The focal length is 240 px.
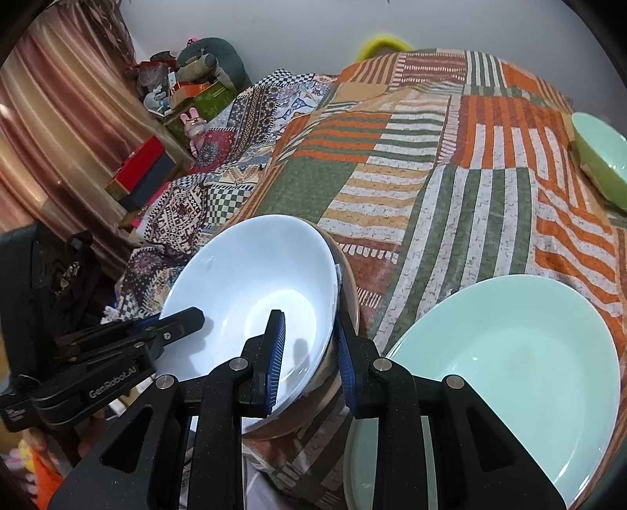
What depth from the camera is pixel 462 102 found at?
0.754 feet

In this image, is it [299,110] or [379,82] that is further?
[299,110]

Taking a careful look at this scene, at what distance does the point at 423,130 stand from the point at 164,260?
61.7cm

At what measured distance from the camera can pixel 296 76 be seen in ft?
2.360

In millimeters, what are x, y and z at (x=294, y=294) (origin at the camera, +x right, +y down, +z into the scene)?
(-9, 24, 170)

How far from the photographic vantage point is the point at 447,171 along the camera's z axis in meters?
0.181

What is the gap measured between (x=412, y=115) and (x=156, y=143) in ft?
3.223

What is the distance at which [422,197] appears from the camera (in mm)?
182

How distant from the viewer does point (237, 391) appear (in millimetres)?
68

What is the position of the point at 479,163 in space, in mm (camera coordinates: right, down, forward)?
(162, -92, 172)

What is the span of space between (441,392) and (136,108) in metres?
1.864

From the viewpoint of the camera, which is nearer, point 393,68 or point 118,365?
point 118,365

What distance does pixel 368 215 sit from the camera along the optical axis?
20.4 cm

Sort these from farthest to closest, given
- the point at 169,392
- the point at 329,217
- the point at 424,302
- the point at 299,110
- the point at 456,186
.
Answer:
the point at 299,110 → the point at 329,217 → the point at 456,186 → the point at 424,302 → the point at 169,392

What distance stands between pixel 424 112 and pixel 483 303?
0.265 metres

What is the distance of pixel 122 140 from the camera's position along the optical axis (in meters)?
1.075

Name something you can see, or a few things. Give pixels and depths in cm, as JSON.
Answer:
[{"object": "brown plate", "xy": [349, 290], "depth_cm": 12.9}]

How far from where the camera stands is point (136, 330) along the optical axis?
0.485 ft
